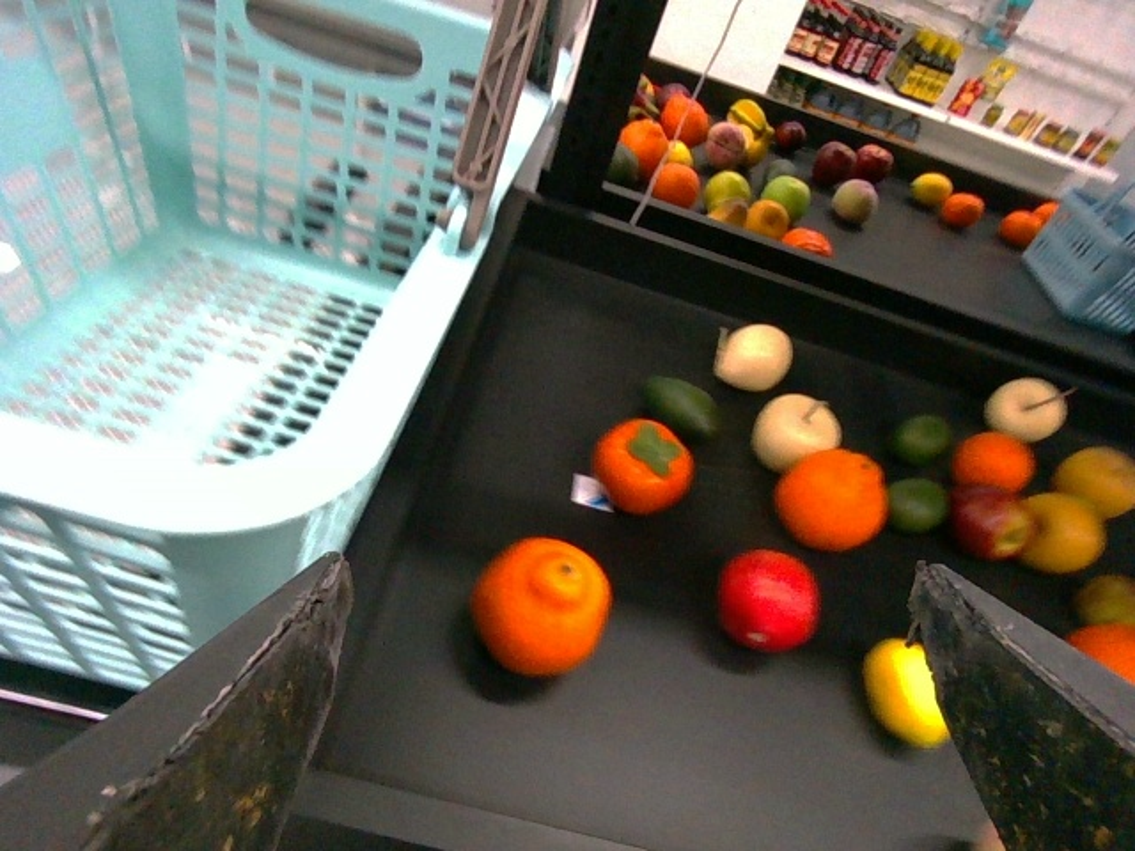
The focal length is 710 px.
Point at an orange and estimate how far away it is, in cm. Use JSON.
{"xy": [829, 497], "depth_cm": 63.6}
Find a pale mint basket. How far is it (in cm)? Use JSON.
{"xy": [234, 284], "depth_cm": 46.3}
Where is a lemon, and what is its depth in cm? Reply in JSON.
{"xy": [931, 187], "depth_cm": 153.2}
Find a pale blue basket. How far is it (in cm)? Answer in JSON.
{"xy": [1082, 256], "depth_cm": 132.7}
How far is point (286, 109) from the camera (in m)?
0.415
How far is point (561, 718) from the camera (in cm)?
48.5
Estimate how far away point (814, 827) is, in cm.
48.4
